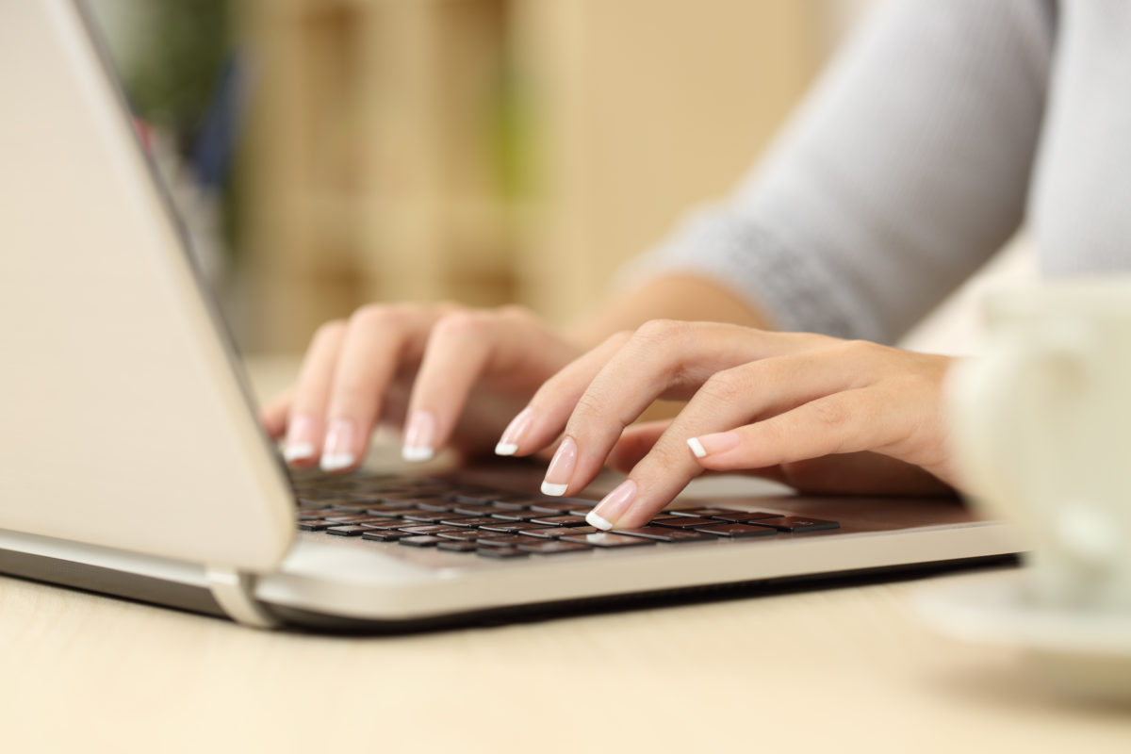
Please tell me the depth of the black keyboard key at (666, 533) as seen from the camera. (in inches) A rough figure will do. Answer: Roughly 22in.
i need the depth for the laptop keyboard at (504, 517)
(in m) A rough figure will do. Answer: Roughly 0.59m.
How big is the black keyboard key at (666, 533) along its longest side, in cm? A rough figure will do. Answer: Roughly 3cm.
